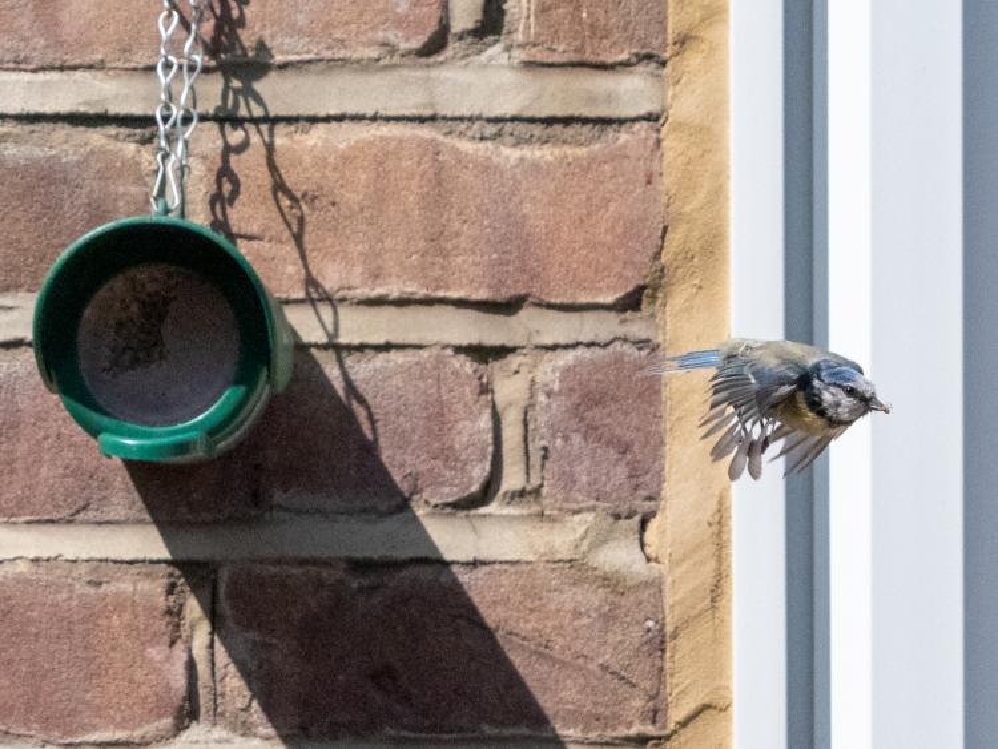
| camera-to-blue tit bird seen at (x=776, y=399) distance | 69.2cm |
